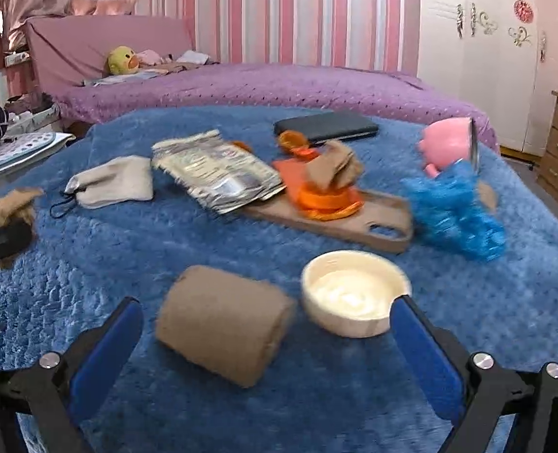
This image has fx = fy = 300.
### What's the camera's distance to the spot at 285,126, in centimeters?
~41.5 cm

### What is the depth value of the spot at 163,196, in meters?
~0.276 m

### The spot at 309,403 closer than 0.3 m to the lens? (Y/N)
Y

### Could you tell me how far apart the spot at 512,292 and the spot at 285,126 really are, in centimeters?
~35.4 cm

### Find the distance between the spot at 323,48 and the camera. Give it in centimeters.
~253.7 cm

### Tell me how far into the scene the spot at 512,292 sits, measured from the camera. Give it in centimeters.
~16.8 cm

